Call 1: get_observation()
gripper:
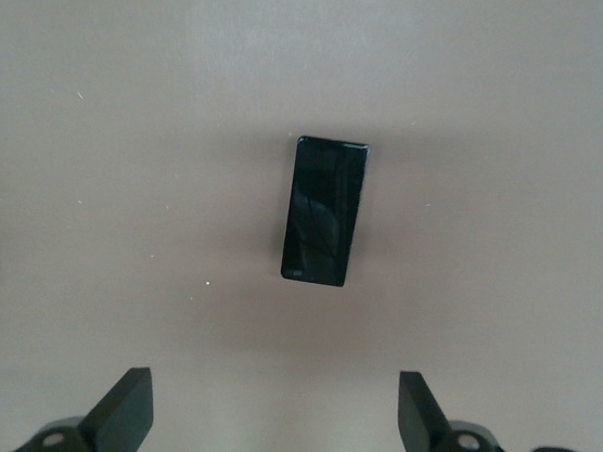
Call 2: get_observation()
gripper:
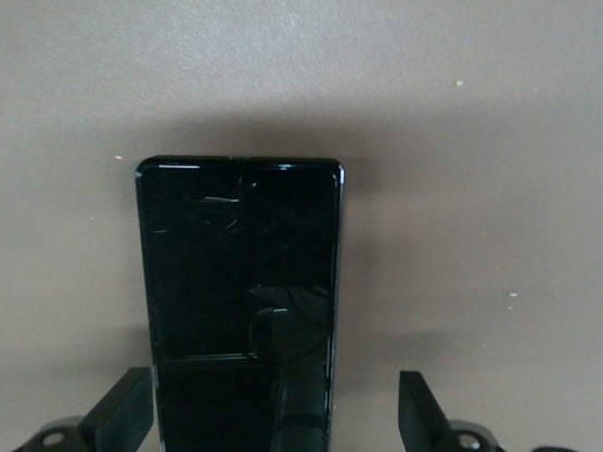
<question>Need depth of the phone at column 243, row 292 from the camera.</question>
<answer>14.9 centimetres</answer>
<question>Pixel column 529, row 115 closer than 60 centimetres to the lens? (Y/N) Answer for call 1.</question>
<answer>Y</answer>
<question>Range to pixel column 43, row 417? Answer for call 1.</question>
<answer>56.3 centimetres</answer>
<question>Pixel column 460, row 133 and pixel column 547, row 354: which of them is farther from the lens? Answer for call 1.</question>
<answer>pixel column 547, row 354</answer>
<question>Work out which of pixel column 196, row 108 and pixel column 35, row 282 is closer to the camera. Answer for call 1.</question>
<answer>pixel column 196, row 108</answer>
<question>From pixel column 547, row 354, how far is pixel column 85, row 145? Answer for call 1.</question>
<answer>57.9 centimetres</answer>
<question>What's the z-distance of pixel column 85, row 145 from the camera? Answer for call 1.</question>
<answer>43.6 centimetres</answer>
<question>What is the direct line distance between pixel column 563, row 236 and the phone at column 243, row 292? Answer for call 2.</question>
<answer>12.4 centimetres</answer>
